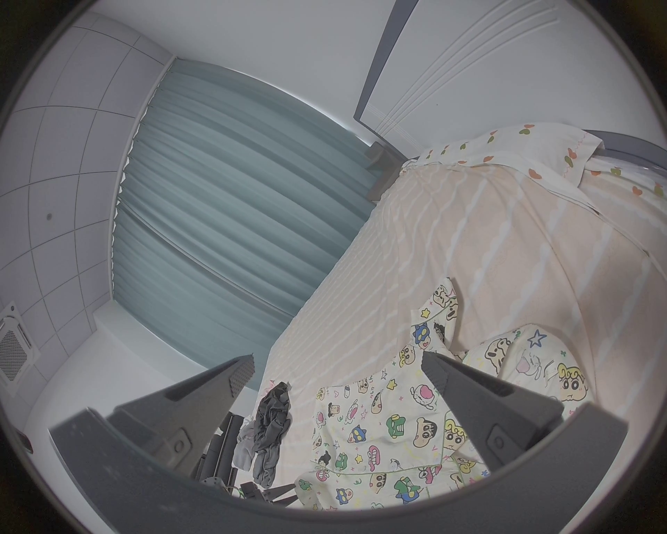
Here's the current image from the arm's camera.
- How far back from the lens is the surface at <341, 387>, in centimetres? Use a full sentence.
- The estimated depth of the surface at <341, 387> from the camera is 45.0 centimetres.
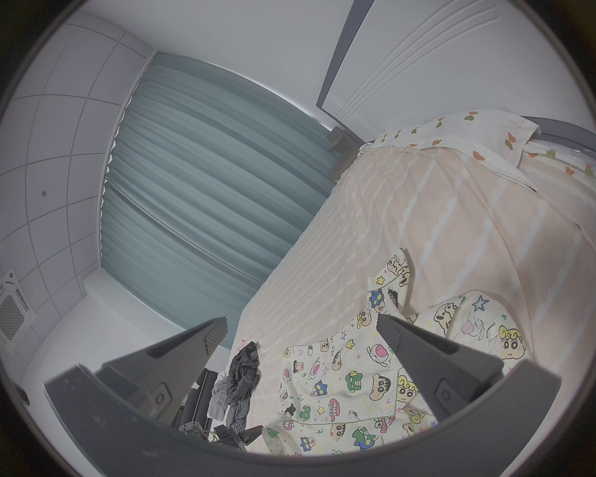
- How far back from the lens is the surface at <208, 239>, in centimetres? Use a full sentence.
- The estimated depth of the surface at <208, 239> from the camera is 157.1 centimetres.
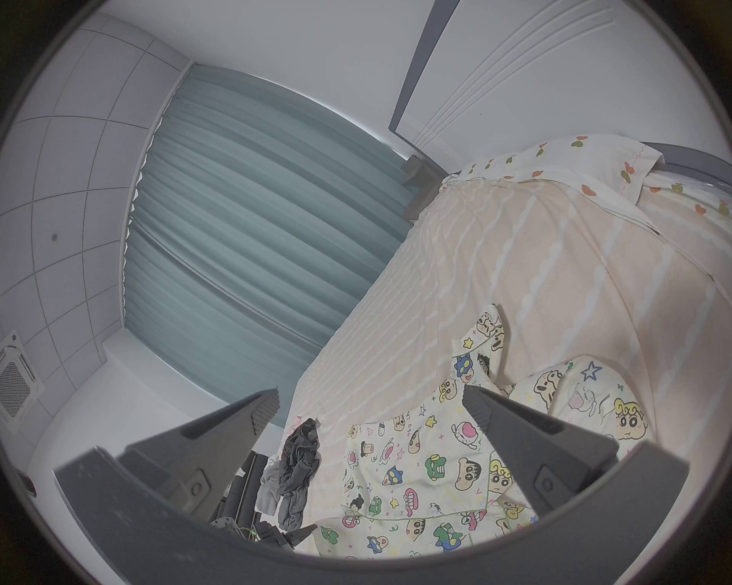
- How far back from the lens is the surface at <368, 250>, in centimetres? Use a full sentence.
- The estimated depth of the surface at <368, 250> from the camera is 151.6 centimetres.
